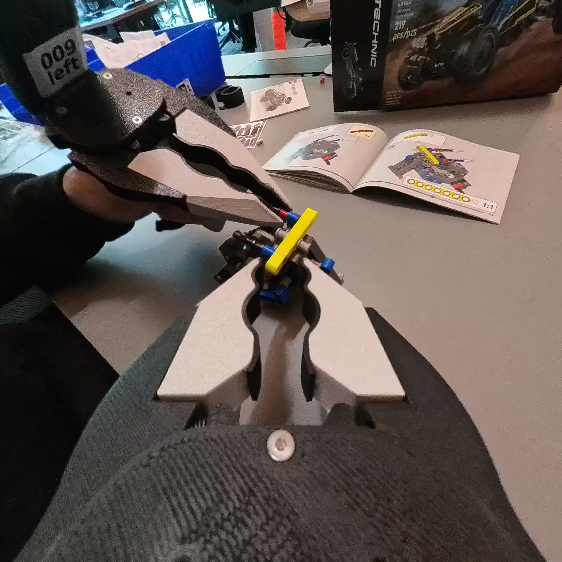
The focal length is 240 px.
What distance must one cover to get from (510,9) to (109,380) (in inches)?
20.15

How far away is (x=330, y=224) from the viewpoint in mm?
238

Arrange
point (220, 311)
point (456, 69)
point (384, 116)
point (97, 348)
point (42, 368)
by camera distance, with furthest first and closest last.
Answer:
point (384, 116), point (456, 69), point (97, 348), point (42, 368), point (220, 311)

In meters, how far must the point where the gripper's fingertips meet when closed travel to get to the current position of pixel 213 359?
0.092

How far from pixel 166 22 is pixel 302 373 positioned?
556.3cm

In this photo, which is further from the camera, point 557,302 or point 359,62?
point 359,62

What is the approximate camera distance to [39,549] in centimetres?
4.0

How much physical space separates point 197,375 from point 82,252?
10.29 inches

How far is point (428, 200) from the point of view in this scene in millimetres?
216

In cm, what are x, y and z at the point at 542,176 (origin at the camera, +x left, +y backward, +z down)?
(-23.8, -21.5, -9.6)

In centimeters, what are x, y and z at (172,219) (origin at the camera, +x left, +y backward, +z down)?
(9.0, -19.5, -5.1)

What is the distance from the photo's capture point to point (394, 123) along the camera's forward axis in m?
0.316

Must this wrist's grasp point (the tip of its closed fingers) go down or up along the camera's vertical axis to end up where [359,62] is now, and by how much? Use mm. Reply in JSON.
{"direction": "up", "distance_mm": 267}

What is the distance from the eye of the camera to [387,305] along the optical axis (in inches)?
7.04

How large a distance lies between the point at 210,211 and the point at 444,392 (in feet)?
0.487

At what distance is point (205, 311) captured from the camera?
0.091 m

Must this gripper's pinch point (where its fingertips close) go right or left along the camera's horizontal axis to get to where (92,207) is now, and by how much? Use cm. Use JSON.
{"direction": "left", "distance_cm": 16.0}

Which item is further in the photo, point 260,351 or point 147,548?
point 260,351

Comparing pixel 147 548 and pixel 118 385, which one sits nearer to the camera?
pixel 147 548

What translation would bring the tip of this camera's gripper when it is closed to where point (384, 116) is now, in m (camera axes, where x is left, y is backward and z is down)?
(-0.146, -0.180, -0.218)

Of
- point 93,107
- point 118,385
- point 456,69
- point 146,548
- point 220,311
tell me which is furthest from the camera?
point 456,69

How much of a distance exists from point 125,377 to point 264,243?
4.55 inches

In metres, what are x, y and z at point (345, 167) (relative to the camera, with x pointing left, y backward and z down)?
(-0.072, -0.263, -0.126)

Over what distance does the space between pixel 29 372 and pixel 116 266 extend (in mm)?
133

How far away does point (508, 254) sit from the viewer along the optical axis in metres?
0.181

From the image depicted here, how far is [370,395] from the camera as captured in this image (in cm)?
6.3

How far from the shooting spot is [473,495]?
46mm
